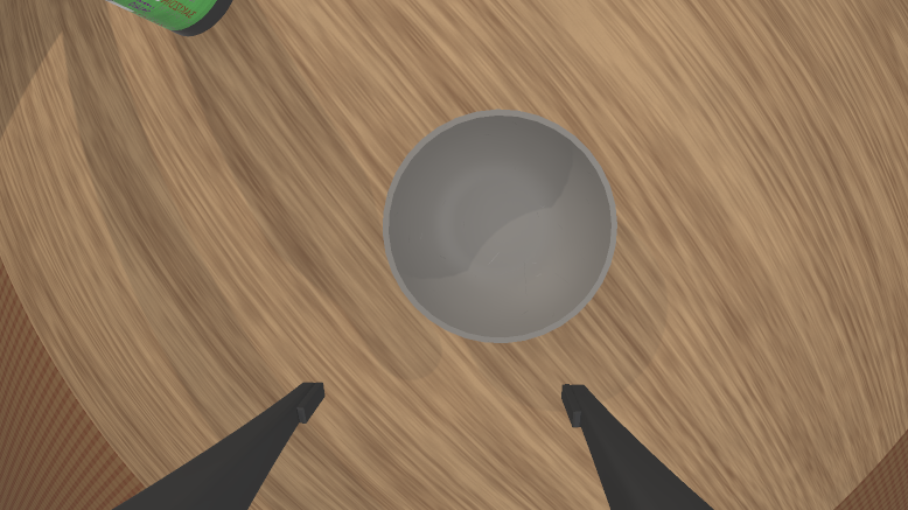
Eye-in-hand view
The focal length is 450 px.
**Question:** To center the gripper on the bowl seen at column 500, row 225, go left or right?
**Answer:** right

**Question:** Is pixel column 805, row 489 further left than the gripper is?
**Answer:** no

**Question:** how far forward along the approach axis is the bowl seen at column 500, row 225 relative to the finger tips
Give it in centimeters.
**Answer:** 11.2

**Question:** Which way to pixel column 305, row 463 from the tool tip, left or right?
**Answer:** left

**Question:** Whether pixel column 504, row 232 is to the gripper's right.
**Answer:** yes

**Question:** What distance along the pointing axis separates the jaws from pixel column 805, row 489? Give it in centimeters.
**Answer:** 11.4

